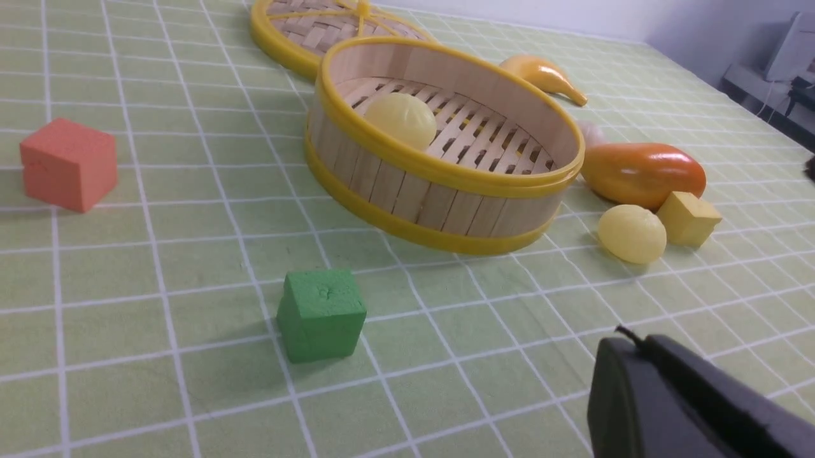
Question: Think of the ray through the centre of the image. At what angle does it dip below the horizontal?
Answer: Approximately 36°.

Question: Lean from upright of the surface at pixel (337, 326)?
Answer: Approximately 4°.

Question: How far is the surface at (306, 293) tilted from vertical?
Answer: Approximately 89°.

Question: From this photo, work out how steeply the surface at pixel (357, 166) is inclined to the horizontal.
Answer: Approximately 87°.

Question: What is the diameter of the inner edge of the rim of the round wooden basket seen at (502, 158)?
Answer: Approximately 0.206 meters.

